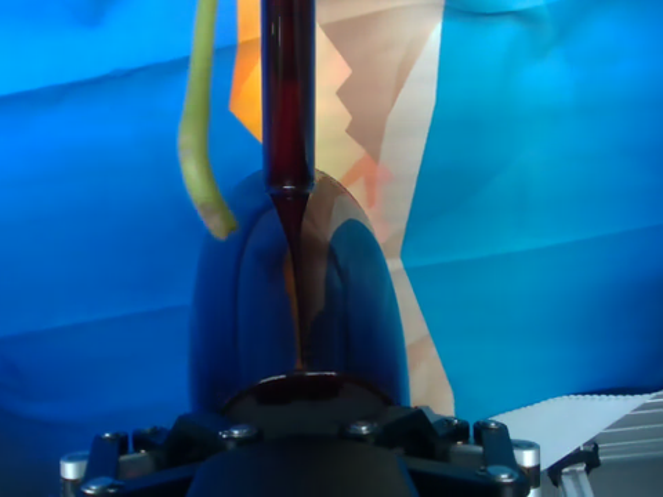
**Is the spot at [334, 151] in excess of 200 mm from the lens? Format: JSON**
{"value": true}

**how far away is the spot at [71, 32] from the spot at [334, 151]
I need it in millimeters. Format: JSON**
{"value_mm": 176}

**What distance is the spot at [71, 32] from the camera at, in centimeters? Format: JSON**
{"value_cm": 35.1}

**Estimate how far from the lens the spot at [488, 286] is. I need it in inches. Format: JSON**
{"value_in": 21.6}

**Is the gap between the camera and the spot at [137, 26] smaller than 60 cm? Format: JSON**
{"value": true}

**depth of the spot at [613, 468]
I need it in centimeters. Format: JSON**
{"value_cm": 86.0}

